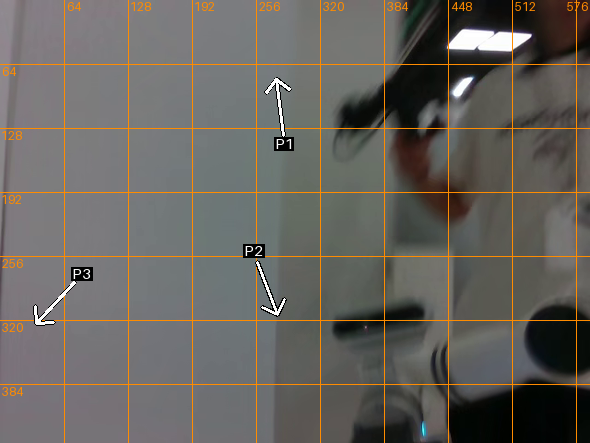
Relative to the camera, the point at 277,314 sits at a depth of 85.2 cm.
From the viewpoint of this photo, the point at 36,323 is 78.6 cm away.
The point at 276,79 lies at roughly 85.1 cm from the camera.
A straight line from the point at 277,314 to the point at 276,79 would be 35.5 cm long.
